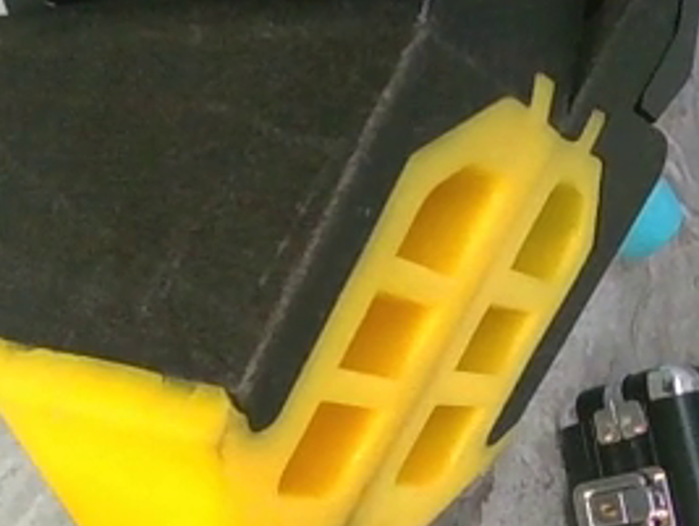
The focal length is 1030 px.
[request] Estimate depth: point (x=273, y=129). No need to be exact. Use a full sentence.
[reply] In this image, the depth of point (x=273, y=129) is roughly 8 centimetres.
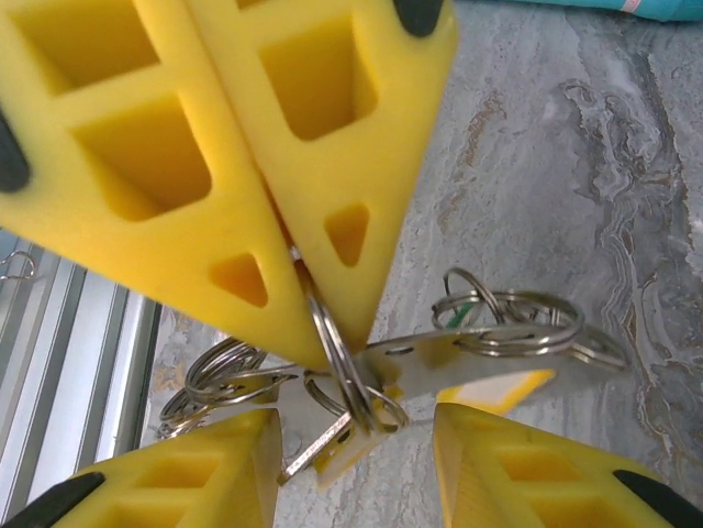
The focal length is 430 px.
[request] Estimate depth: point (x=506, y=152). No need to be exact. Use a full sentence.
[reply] In this image, the depth of point (x=506, y=152) is roughly 28 centimetres.
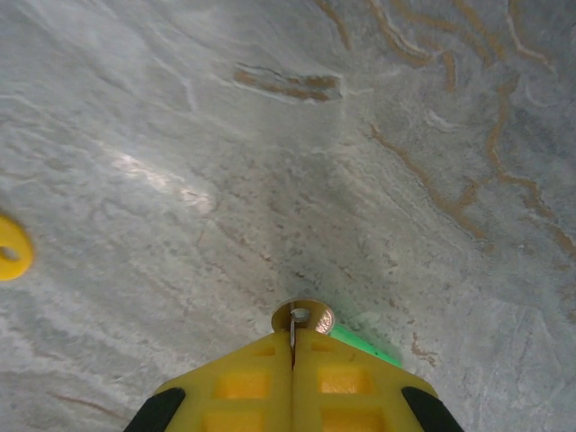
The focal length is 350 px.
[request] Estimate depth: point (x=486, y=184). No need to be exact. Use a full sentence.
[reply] In this image, the depth of point (x=486, y=184) is roughly 9 centimetres.
